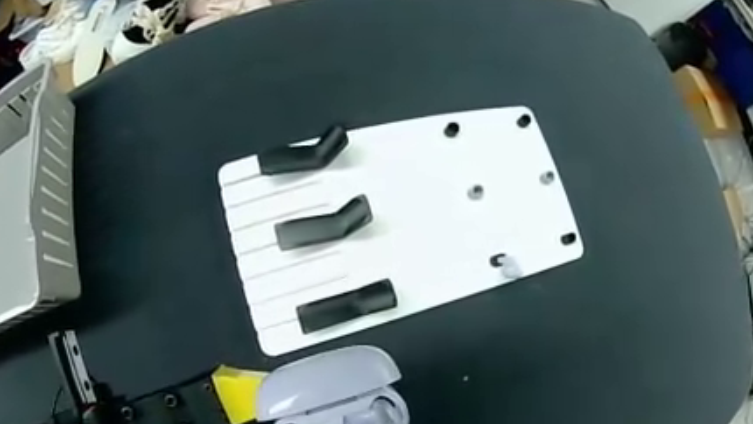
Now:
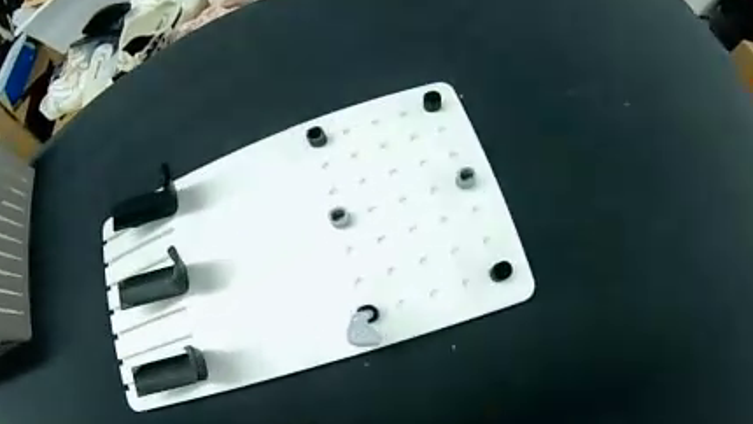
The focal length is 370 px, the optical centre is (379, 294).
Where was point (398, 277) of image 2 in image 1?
[517, 236]
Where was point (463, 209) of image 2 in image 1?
[547, 197]
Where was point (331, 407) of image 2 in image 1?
[471, 328]
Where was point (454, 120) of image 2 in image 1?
[535, 136]
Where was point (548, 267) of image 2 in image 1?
[592, 239]
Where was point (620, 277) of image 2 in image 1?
[626, 249]
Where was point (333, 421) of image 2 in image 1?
[471, 339]
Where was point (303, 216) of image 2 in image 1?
[446, 186]
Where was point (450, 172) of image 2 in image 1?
[540, 172]
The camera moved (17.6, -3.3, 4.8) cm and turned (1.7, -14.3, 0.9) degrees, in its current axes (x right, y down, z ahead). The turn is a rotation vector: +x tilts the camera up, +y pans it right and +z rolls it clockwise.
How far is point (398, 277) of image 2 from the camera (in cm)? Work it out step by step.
Match in image 1: (517, 236)
Lens distortion: too large to triangulate
Estimated depth: about 21.7 cm
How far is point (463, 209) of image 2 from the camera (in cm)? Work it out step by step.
Match in image 1: (547, 197)
Lens distortion: too large to triangulate
Estimated depth: about 21.7 cm
